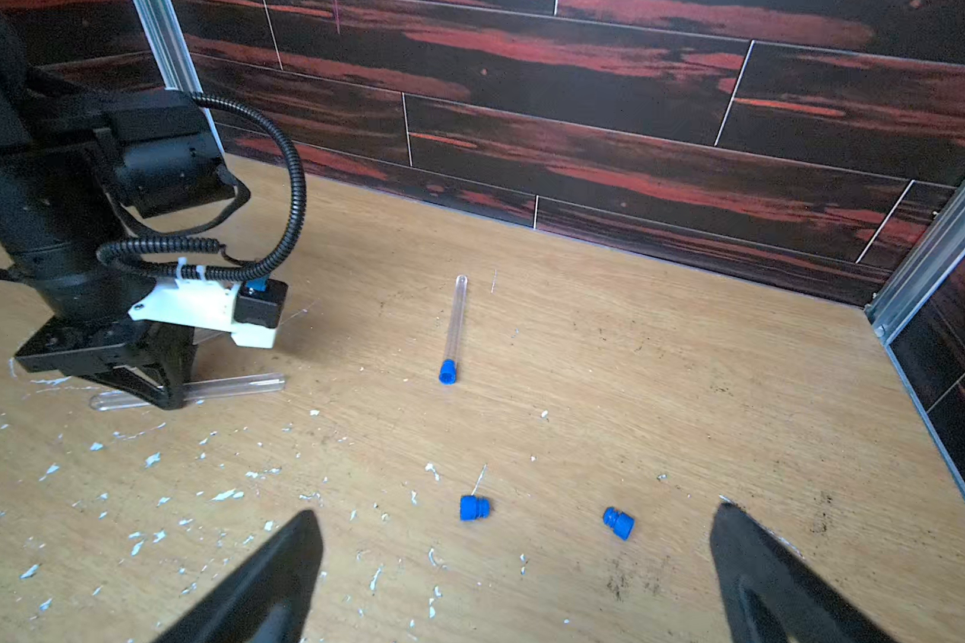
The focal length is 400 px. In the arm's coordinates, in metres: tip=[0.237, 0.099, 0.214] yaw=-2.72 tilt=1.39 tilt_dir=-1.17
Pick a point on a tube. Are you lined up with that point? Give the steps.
Tube: at (455, 318)
Going straight down, the gripper lands: below the image
Error right in the image ≈ -0.047 m
Error up in the image ≈ 0.309 m
Image right, in the arm's axes = (cos(yaw), sin(yaw)) = (cos(-2.72), sin(-2.72)) = (-0.912, -0.409)
Image up, in the arm's axes = (-sin(yaw), cos(yaw)) = (0.409, -0.912)
Move = error right × image right + error up × image up = -0.047 × (-0.912, -0.409) + 0.309 × (0.409, -0.912) = (0.169, -0.263) m
New position = tip + move = (0.237, 0.099) + (0.169, -0.263) = (0.406, -0.164) m
Distance to move = √(0.169² + (-0.263)²) = 0.313 m
Lined up (within 0.02 m)? 0.313 ≥ 0.02, so no
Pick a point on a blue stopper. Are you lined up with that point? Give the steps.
Blue stopper: at (446, 373)
Going straight down, the gripper lands: below the image
Error right in the image ≈ -0.045 m
Error up in the image ≈ 0.219 m
Image right, in the arm's axes = (cos(yaw), sin(yaw)) = (cos(-2.72), sin(-2.72)) = (-0.912, -0.409)
Image up, in the arm's axes = (-sin(yaw), cos(yaw)) = (0.409, -0.912)
Move = error right × image right + error up × image up = -0.045 × (-0.912, -0.409) + 0.219 × (0.409, -0.912) = (0.131, -0.181) m
New position = tip + move = (0.237, 0.099) + (0.131, -0.181) = (0.368, -0.082) m
Distance to move = √(0.131² + (-0.181)²) = 0.223 m
Lined up (within 0.02 m)? 0.223 ≥ 0.02, so no
